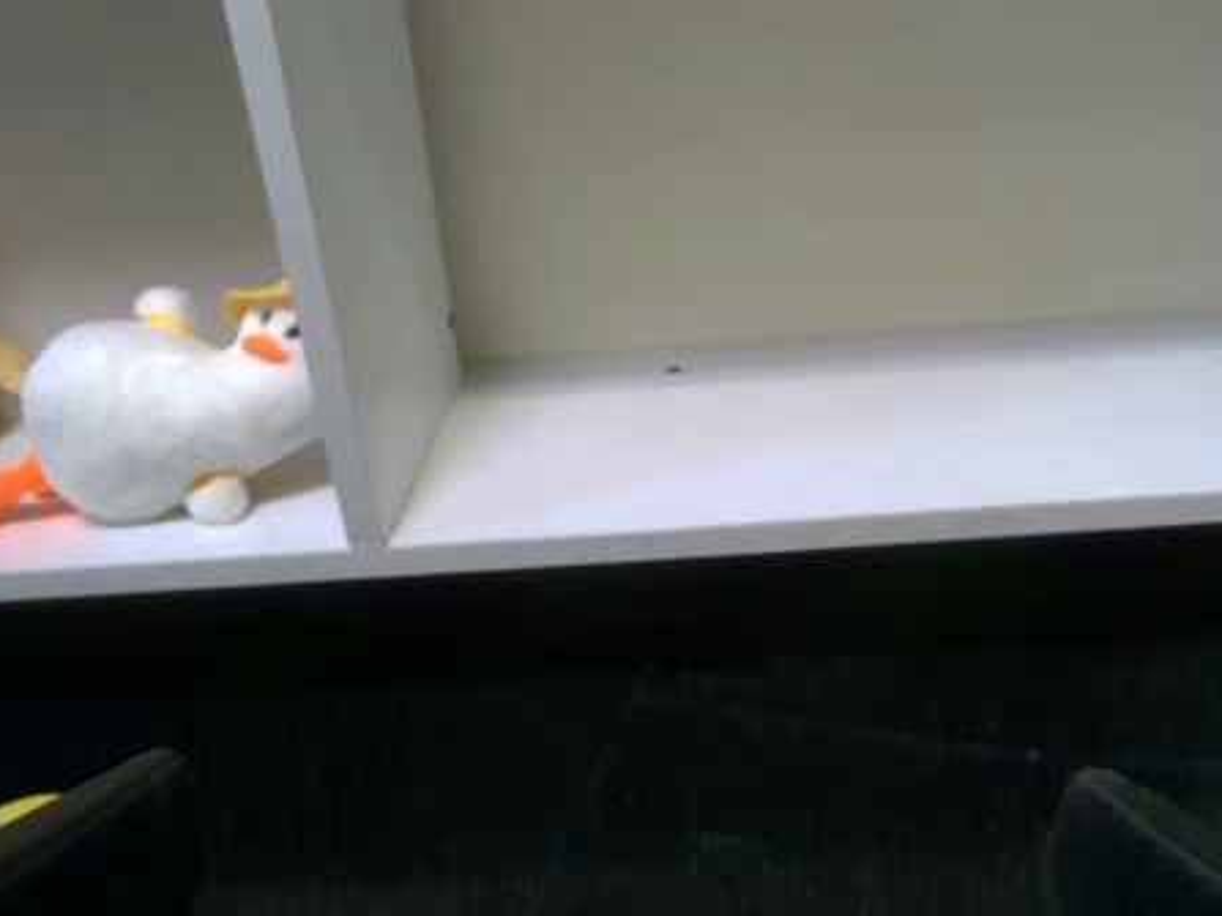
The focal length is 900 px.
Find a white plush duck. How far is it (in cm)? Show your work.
Position in the image: (159, 414)
Opposite edges: (100, 324), (112, 521)
Span in the image = √((112 - 100)² + (521 - 324)²) = 197 px
Actual span ≈ 7.2 cm
Distance = focal length · actual span / span in the image = 900 · 7.2 / 197 = 32.9 cm
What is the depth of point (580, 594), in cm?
42.0
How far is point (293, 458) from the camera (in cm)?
37.6
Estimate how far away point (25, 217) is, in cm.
41.7
